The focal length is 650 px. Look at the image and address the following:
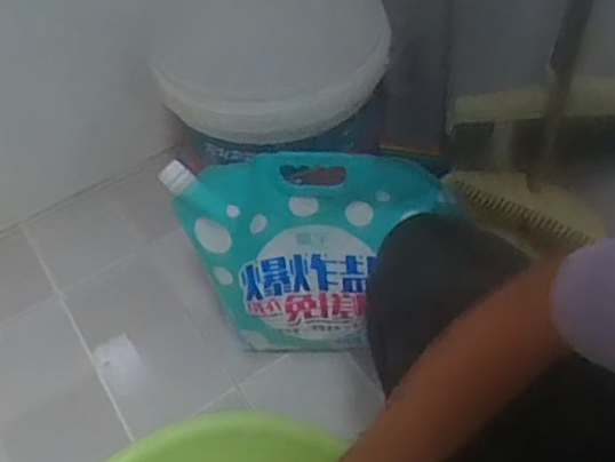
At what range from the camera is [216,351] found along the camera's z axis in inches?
37.84

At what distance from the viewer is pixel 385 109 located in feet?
3.564

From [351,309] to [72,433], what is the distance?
1.341 feet

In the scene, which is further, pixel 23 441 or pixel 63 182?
pixel 63 182

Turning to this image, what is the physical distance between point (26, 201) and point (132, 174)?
17.4 cm

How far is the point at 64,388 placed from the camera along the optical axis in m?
0.903

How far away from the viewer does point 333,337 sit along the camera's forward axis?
84.3cm

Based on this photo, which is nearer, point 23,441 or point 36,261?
point 23,441

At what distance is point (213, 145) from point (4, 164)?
0.350 m

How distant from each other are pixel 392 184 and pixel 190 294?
0.435m

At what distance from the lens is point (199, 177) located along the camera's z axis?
28.23 inches

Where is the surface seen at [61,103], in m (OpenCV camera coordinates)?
(-0.346, -0.179, 0.913)

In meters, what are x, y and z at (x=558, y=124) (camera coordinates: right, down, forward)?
(0.336, -0.143, 0.870)

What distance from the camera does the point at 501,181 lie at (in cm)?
96.1

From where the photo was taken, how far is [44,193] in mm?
1052

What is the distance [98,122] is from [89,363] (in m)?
0.349

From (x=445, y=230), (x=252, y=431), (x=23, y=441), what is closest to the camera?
(x=445, y=230)

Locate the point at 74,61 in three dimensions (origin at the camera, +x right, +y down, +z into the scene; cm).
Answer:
(-30.2, -22.0, 84.4)

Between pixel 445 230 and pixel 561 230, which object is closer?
pixel 445 230

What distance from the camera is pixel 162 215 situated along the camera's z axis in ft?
3.510

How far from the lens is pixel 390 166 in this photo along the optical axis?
0.698m

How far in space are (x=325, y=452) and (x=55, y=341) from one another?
475 mm

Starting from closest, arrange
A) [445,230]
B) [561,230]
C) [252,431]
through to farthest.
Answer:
1. [445,230]
2. [252,431]
3. [561,230]
